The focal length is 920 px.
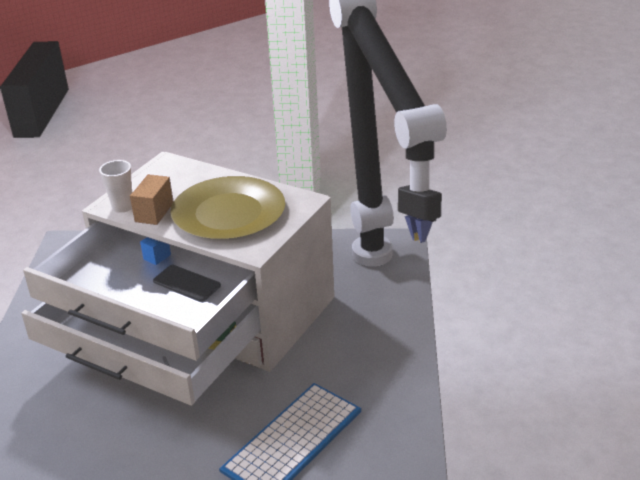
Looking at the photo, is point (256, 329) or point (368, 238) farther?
point (368, 238)

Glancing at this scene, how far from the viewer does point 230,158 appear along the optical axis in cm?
451.2

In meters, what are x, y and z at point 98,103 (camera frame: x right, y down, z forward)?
(-1.223, -0.754, 5.066)

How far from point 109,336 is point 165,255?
8.65 inches

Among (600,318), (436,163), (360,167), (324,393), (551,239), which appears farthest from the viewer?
(436,163)

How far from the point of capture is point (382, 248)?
237.3 centimetres

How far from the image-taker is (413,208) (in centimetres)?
200.9

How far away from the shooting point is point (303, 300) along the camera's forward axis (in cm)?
212.0

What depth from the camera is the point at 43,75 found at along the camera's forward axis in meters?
4.82

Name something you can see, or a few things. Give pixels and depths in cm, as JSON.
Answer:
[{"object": "keyboard", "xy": [292, 437], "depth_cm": 187.8}, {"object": "phone", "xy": [187, 283], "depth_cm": 199.6}]

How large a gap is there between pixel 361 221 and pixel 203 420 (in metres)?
0.65

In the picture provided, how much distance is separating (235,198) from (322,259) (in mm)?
249

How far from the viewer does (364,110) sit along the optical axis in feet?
7.19

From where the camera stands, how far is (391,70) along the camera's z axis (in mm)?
2005

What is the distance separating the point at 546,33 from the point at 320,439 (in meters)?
4.32

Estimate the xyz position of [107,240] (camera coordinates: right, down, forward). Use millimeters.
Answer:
(-500, 1, 2157)

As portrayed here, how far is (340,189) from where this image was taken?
4.24m

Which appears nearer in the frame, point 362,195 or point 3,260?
point 362,195
